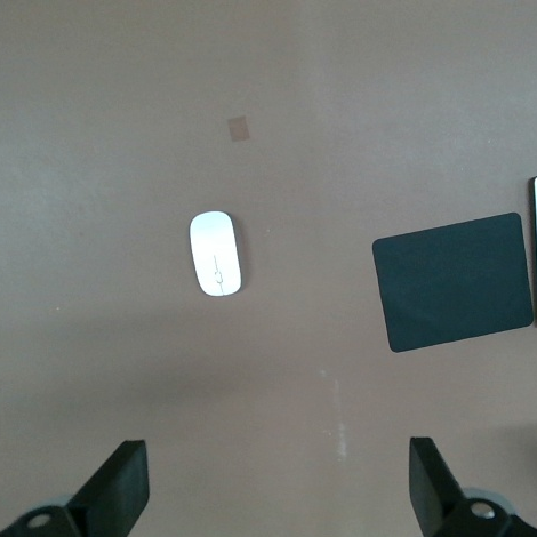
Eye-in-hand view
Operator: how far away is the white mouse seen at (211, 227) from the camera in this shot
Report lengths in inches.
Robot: 22.7 inches
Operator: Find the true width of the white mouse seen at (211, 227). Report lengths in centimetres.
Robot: 5.5 centimetres
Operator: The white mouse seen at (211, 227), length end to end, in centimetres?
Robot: 11.1 centimetres
